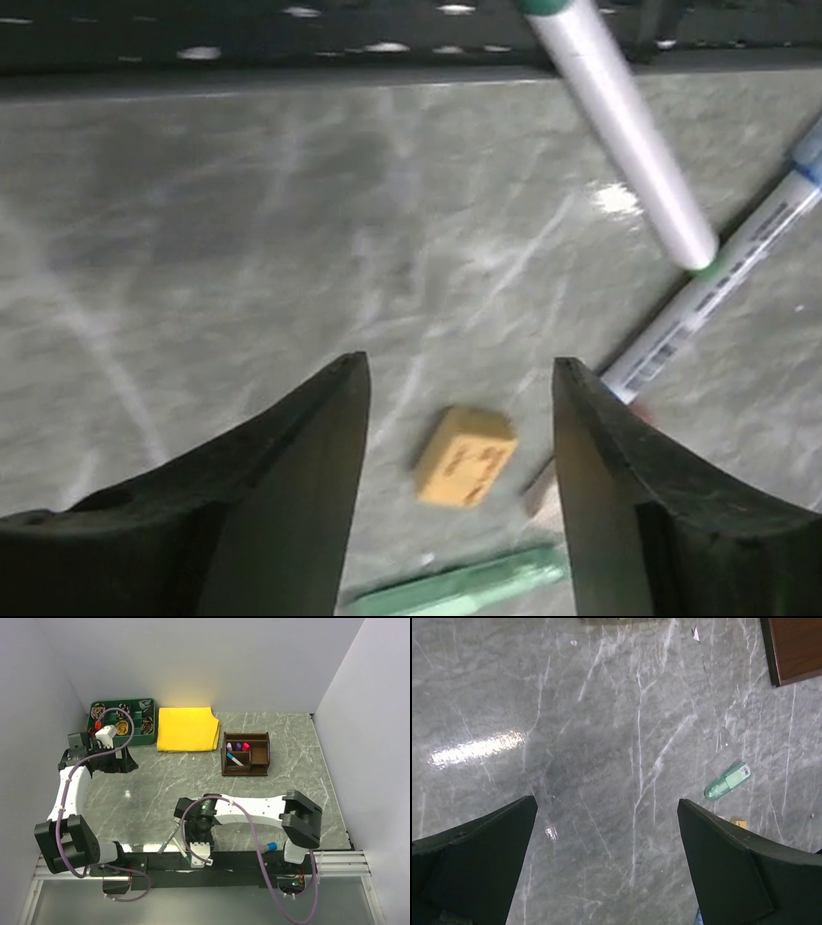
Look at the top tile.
Input: how wide is the tan eraser block at (467, 454), more than 40 mm? Return a boolean.
Output: false
Input: How far is the green block at (460, 595) from where the picture was taken? Give it in mm. Reply in plain English.
Output: The camera is separated from the green block at (460, 595) by 267 mm.
Input: Please compute the straight-line distance between the green block at (460, 595) and the tan eraser block at (467, 454). Give it in mm. Reply in plain English.
Output: The distance separating the green block at (460, 595) and the tan eraser block at (467, 454) is roughly 80 mm.
